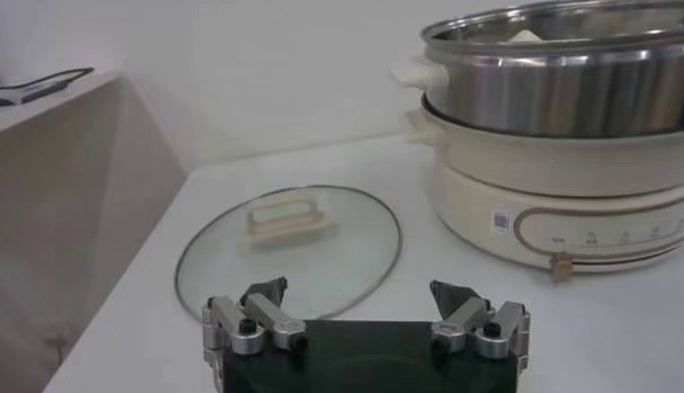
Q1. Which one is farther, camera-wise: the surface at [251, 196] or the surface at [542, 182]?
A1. The surface at [251, 196] is further away.

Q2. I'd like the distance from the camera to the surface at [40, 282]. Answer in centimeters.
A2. It's roughly 85.9 centimetres from the lens.

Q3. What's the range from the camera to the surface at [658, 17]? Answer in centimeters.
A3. Roughly 40.5 centimetres from the viewpoint.

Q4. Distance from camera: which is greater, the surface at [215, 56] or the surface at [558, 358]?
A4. The surface at [215, 56] is deeper.

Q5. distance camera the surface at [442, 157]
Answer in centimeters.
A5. It's roughly 40.3 centimetres from the lens.

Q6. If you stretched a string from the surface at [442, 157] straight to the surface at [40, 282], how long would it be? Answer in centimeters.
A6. Just about 96.1 centimetres.

